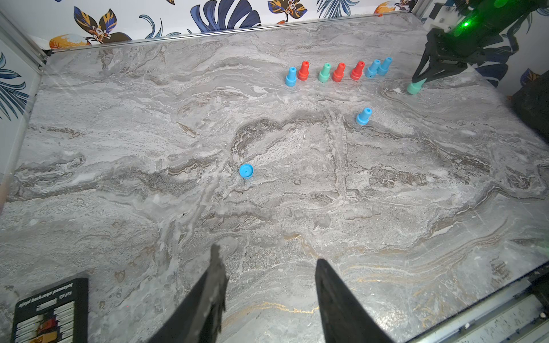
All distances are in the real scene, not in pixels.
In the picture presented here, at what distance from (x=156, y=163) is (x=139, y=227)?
0.354 feet

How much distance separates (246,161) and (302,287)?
0.22 meters

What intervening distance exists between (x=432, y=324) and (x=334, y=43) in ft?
2.04

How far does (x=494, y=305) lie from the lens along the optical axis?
11.41 inches

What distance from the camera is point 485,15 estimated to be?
1.050ft

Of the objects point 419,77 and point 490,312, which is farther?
point 419,77

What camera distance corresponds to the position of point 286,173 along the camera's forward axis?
364 millimetres

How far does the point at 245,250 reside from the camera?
0.980 ft

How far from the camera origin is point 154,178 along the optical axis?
0.34 m

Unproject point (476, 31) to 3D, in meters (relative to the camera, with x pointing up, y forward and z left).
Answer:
(0.216, 0.340, -0.366)

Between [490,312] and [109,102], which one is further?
[109,102]

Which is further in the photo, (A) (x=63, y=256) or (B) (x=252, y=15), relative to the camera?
(B) (x=252, y=15)

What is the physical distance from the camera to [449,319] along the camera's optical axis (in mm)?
278

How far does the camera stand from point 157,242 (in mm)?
295

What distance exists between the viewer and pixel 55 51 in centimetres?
47.6

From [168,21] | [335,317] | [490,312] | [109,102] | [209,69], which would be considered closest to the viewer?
[335,317]

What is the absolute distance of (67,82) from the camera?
42.9cm

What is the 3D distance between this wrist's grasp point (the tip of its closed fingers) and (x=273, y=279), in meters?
0.22

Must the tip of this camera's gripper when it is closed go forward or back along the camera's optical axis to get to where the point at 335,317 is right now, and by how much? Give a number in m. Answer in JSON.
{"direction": "back", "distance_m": 0.026}

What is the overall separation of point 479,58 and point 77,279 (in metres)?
0.73

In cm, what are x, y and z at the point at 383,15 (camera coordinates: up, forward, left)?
(47.6, 66.9, -39.4)

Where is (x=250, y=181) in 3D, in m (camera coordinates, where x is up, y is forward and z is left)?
(-0.034, 0.352, 0.036)

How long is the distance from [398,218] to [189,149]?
40.2 cm

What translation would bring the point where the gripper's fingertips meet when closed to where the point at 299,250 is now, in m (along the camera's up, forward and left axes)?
(-0.082, 0.209, -0.046)

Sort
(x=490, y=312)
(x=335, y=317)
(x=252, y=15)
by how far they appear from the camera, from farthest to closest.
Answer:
(x=252, y=15) > (x=490, y=312) > (x=335, y=317)

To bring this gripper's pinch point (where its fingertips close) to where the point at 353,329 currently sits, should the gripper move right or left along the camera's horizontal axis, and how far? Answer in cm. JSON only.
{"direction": "right", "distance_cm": 2.4}

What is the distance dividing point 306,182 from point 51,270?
39.7cm
